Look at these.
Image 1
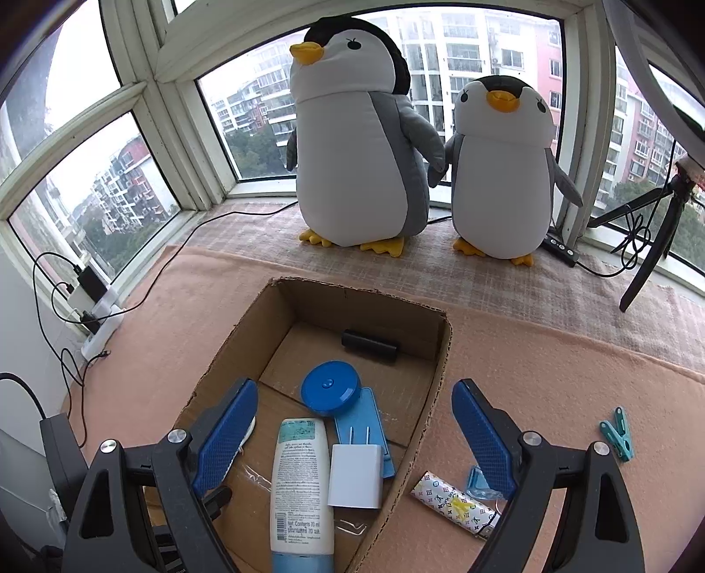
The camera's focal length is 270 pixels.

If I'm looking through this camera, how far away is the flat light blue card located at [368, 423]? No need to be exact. 200 mm.
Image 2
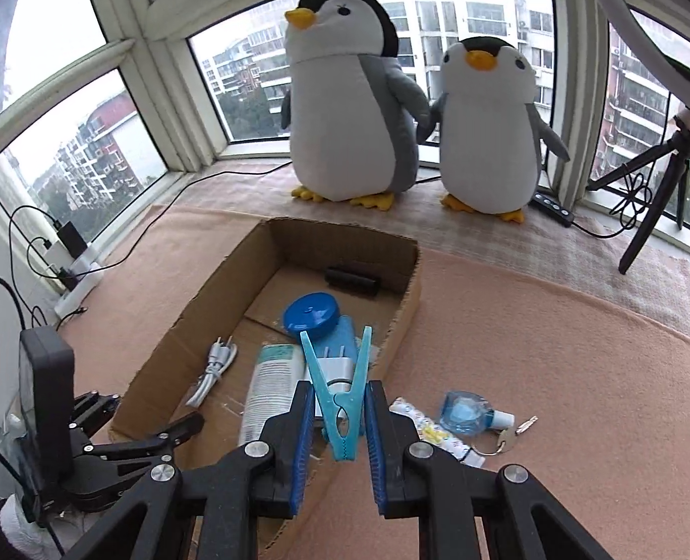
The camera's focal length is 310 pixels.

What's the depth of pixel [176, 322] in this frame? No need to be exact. 240 mm.
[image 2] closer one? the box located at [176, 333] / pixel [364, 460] Pixel [364, 460].
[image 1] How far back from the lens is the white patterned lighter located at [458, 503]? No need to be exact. 150 mm.
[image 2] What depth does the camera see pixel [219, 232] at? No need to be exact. 431 mm.
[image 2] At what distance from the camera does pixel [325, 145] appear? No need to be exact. 360 mm.
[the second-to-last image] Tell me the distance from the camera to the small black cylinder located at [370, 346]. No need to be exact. 238 mm.
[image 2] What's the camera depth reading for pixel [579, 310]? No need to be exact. 241 mm.
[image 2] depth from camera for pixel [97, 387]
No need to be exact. 286 mm.
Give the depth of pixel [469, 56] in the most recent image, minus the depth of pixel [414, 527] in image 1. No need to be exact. 80 mm.
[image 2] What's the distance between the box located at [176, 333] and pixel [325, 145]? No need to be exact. 272 mm.
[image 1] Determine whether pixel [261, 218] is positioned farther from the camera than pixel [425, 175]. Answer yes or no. Yes.
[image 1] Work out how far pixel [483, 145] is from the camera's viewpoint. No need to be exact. 212 mm.
